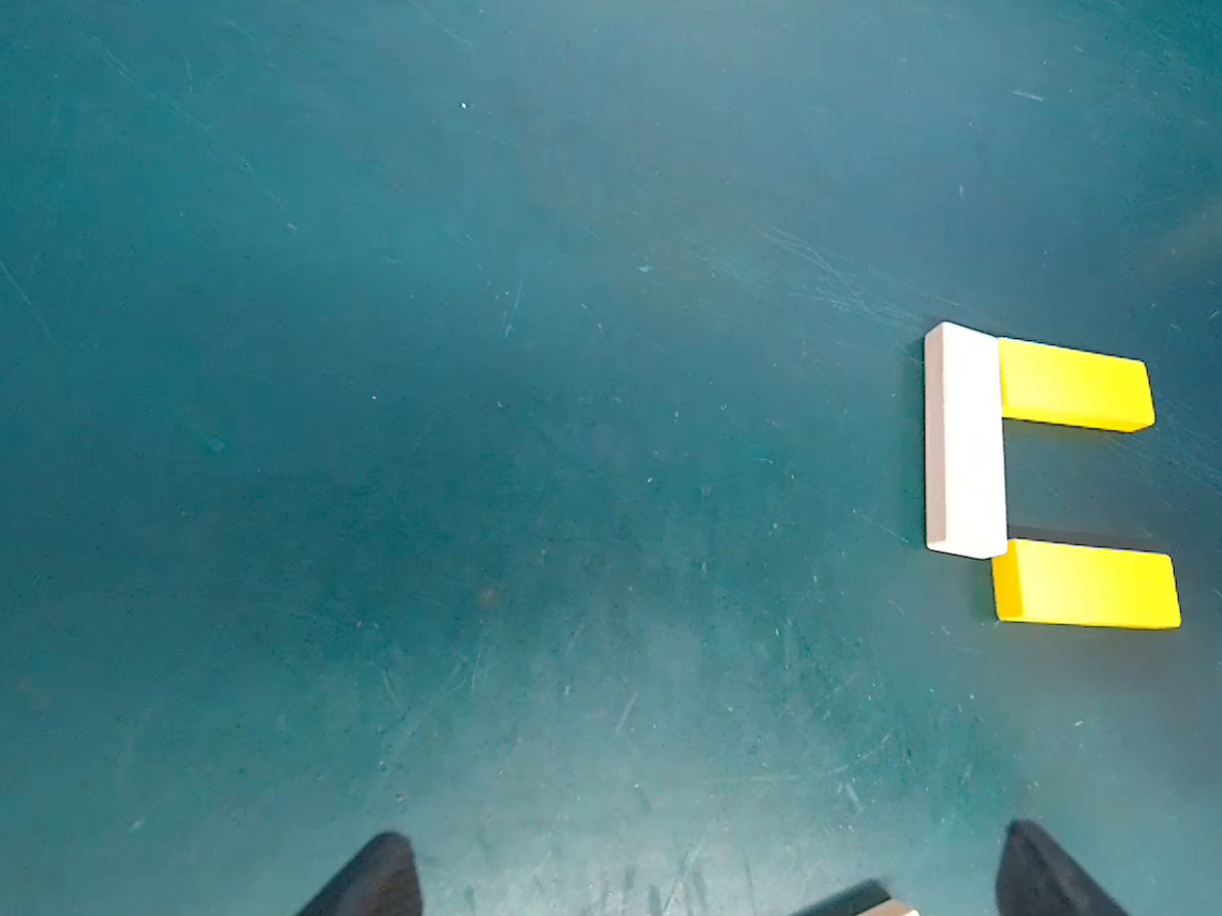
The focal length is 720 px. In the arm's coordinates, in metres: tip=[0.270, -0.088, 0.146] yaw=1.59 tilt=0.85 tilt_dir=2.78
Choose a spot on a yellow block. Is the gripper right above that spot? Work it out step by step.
Yellow block: at (1057, 582)
Going straight down, the gripper lands at: (537, 713)
Error right in the picture ≈ 0.194 m
Error up in the picture ≈ 0.038 m
Picture right, in the arm's axes = (cos(yaw), sin(yaw)) = (cos(1.59), sin(1.59)) = (-0.019, 1.000)
Picture up, in the arm's axes = (-sin(yaw), cos(yaw)) = (-1.000, -0.019)
Move = error right · picture right + error up · picture up = 0.194 · (-0.019, 1.000) + 0.038 · (-1.000, -0.019) = (-0.042, 0.193) m
New position = tip + move = (0.270, -0.088) + (-0.042, 0.193) = (0.228, 0.105) m
Distance to move = √((-0.042)² + 0.193²) = 0.198 m
Lined up (within 0.02 m)? 0.198 ≥ 0.02, so no
